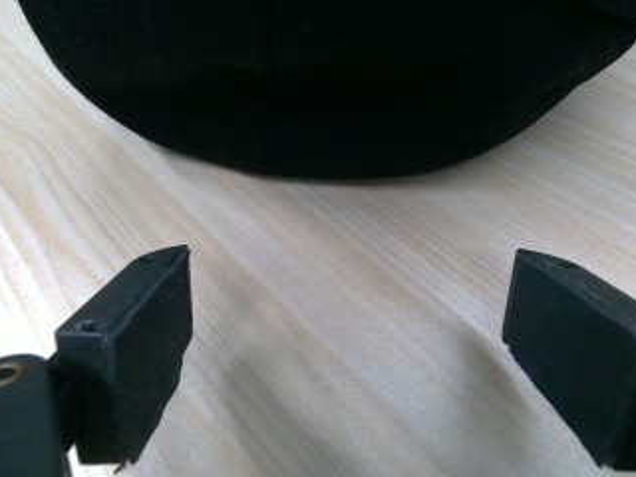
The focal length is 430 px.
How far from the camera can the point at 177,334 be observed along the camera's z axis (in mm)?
84

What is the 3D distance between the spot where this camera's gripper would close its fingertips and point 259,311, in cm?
2.6

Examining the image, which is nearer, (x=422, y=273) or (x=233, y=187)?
(x=422, y=273)

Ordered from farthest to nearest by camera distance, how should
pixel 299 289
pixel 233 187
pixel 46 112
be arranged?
1. pixel 46 112
2. pixel 233 187
3. pixel 299 289

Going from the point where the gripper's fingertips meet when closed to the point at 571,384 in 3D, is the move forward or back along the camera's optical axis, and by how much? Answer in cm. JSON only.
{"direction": "back", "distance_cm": 4.1}

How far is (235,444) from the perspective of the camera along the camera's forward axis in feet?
0.329

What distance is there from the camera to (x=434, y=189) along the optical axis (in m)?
0.138

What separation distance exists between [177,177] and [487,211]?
10.1cm

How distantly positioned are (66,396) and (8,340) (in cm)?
7.7

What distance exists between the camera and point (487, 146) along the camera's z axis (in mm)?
131

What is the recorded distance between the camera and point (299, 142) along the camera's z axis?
0.413 feet

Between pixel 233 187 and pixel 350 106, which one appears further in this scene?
pixel 233 187

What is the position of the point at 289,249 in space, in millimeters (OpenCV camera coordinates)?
(-9, 3, 129)

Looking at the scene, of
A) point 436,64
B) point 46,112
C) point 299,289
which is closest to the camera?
point 436,64

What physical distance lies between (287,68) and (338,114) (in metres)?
0.021

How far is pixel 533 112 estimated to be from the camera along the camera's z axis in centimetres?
12.4

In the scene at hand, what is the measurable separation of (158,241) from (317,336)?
2.30 inches

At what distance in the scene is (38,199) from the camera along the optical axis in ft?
0.475

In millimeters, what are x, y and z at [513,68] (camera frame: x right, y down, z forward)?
(45, -39, 99)

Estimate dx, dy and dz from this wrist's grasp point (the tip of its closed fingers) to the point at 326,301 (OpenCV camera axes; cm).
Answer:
(-0.3, 1.1, 0.7)

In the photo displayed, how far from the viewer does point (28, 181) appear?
150 millimetres

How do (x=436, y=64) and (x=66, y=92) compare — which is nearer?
(x=436, y=64)

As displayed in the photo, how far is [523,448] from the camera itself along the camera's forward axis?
97 mm

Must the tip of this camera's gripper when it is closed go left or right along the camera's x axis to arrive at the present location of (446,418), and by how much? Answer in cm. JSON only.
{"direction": "right", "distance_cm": 2.4}

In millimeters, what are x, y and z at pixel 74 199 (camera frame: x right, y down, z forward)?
(-83, -13, 144)

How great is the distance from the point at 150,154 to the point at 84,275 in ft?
0.164
